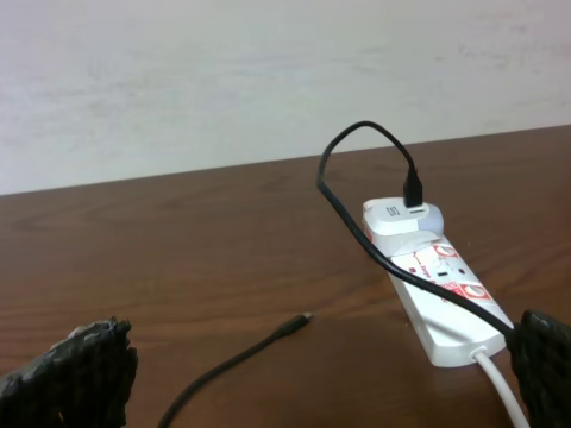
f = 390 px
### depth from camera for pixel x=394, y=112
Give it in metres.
0.578 metres

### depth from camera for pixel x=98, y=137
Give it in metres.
0.575 metres

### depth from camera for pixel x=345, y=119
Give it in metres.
0.579 metres

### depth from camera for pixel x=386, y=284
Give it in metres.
0.341 metres

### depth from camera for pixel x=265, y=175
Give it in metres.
0.567 metres

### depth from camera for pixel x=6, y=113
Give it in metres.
0.552 metres

